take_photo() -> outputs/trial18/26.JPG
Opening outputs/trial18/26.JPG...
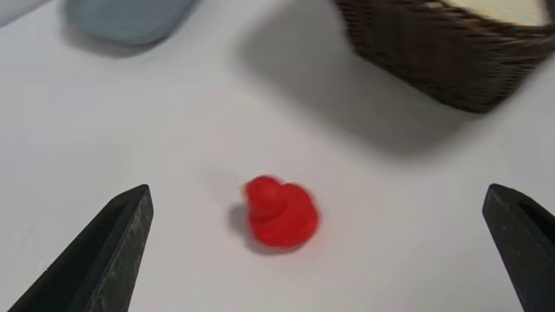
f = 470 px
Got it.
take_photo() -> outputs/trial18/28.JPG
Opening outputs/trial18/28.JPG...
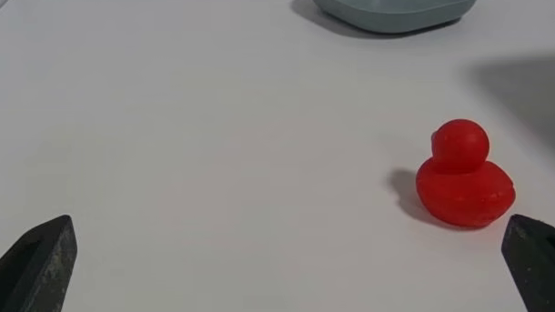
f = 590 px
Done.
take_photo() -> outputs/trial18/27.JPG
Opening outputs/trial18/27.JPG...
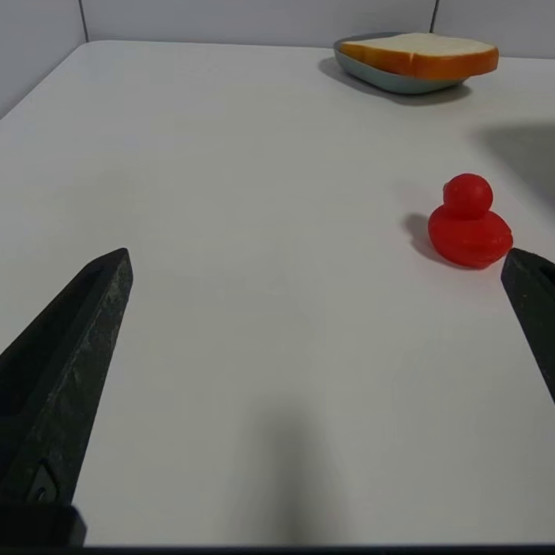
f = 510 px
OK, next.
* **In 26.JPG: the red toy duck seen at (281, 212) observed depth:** 29.9 centimeters
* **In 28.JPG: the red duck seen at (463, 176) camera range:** 29.2 centimeters
